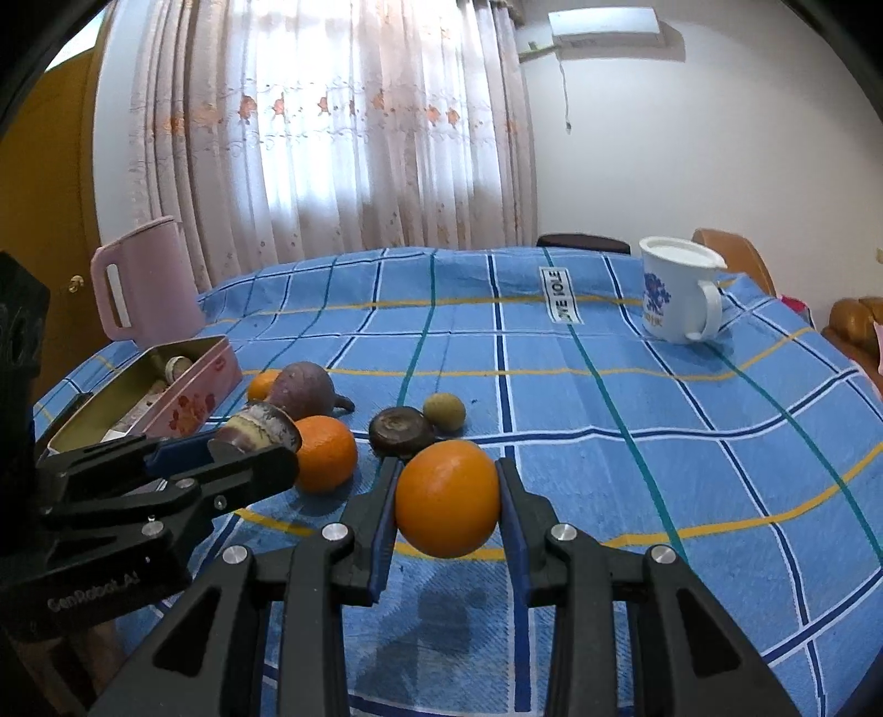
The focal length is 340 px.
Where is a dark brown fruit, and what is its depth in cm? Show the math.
Position in the image: (398, 432)
Endpoints: (373, 449), (423, 415)
Size in pixels = sqrt((423 - 373)**2 + (449 - 415)**2) = 60 px
Physical size ~ 3.5 cm
Depth = focal length * physical size / size in pixels = 340 * 3.5 / 60 = 19.8 cm
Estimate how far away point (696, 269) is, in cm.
24.3
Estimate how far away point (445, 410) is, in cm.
20.7
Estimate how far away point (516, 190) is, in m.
2.05
